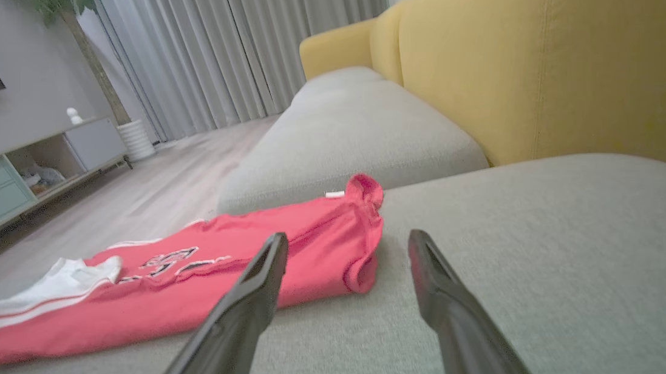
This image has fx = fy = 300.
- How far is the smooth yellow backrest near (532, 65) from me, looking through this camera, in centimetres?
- Looks like 44.5 cm.
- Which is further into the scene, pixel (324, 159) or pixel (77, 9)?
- Pixel (77, 9) is deeper.
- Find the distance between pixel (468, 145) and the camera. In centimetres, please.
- 56.7 cm.
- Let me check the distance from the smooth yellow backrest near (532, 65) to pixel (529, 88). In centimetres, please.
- Just about 3.4 cm.
